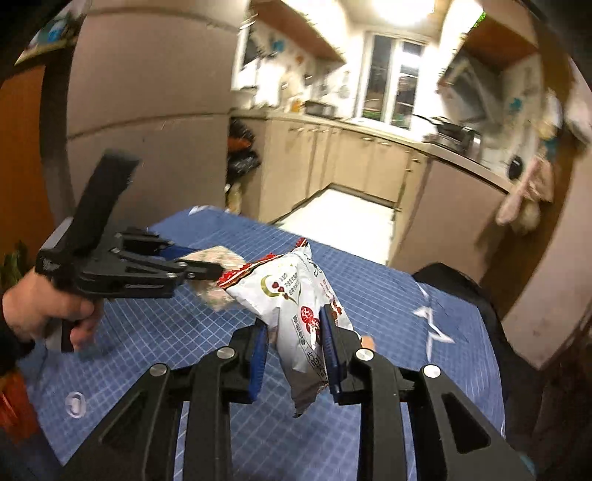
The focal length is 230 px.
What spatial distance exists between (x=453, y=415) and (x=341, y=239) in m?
1.637

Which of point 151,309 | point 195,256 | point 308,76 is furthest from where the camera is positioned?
point 308,76

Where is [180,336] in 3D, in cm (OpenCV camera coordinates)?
(-15.7, 11.3, 26.7)

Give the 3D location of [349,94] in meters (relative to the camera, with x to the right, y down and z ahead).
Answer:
(0.671, -1.974, 2.274)

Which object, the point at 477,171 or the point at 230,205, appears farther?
the point at 230,205

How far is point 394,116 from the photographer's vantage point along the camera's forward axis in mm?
2281

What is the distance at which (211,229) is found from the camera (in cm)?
50.3

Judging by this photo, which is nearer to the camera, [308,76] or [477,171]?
[477,171]

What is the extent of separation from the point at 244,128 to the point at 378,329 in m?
1.183

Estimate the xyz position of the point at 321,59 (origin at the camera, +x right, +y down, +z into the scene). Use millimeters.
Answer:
(315, -2397, 2041)

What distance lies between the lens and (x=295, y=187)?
1698mm

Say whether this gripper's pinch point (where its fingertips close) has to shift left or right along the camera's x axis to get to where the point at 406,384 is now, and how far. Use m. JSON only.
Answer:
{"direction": "right", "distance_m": 0.040}

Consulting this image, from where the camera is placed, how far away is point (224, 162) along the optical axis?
0.806 meters

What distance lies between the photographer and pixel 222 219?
1.811ft

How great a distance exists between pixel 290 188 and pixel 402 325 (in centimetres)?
144.2

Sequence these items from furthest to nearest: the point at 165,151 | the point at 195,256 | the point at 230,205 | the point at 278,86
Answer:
the point at 278,86 > the point at 230,205 > the point at 165,151 > the point at 195,256

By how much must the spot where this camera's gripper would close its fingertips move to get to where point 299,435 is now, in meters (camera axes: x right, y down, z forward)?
(0.003, 0.159, 0.057)

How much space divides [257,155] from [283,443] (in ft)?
4.096

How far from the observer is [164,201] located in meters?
0.621

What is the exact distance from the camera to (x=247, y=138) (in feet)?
3.640

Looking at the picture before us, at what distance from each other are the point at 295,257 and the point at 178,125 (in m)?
0.664

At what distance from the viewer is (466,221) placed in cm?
83.4

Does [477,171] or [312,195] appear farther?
[312,195]

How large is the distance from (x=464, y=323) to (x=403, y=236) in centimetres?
68.4

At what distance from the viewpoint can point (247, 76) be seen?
136.5 cm

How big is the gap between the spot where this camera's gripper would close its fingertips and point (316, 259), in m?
0.331

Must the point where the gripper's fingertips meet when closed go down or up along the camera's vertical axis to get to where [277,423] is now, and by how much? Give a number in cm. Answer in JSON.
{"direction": "down", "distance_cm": 14.8}
